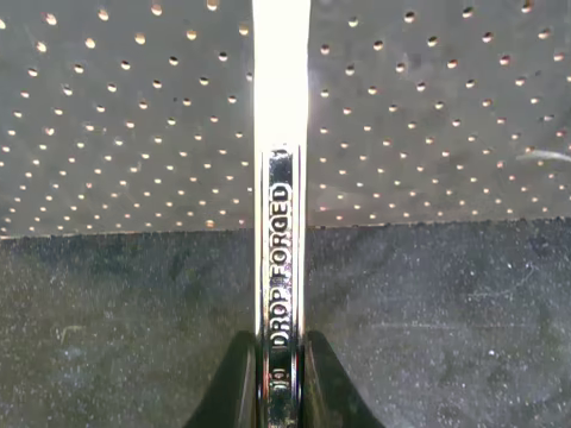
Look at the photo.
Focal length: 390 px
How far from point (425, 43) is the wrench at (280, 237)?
15.8 cm
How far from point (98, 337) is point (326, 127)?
22.5 cm
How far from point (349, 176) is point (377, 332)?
11.1 cm
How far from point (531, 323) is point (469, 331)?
4.2 cm
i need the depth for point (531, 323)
27.0 cm
